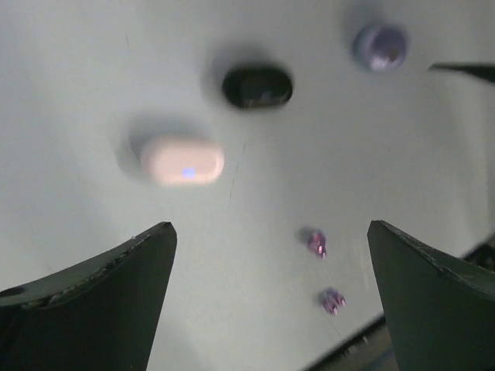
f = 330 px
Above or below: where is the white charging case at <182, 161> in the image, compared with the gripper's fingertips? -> above
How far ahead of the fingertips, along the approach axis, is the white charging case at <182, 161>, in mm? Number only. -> 104
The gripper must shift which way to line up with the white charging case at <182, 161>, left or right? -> left
